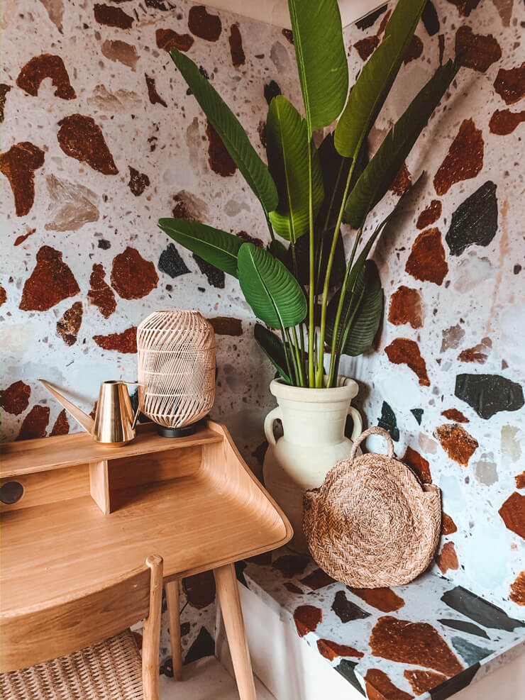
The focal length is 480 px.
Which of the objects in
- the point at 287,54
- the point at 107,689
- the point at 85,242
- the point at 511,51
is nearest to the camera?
the point at 107,689

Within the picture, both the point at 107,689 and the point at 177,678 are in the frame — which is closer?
the point at 107,689

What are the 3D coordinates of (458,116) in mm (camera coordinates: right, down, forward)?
(562, -669, 1387)

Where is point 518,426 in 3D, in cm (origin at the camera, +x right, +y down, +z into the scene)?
(66, 20, 125)

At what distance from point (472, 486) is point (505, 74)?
1.11m

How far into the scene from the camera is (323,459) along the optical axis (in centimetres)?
158

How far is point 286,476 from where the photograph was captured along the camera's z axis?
161 cm

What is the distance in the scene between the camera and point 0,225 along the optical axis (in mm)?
1347

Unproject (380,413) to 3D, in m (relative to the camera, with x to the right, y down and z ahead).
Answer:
(0.41, 0.22, 1.69)

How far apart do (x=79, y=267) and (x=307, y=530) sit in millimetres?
1070

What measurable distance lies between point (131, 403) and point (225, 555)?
59 centimetres

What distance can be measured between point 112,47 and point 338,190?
82 cm

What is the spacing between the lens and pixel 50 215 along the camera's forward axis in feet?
4.65

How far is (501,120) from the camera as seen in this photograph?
1273 mm

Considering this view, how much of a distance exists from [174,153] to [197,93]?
311 millimetres

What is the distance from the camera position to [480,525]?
1348 millimetres

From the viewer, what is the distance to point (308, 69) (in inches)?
48.8

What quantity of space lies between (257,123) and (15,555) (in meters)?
1.55

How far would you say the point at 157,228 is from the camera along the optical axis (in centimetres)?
158

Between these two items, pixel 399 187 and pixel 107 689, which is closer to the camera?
pixel 107 689

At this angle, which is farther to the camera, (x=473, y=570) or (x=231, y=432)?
(x=231, y=432)

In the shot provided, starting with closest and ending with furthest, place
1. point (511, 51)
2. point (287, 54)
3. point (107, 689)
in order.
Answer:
point (107, 689) < point (511, 51) < point (287, 54)

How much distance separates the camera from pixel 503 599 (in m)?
1.30
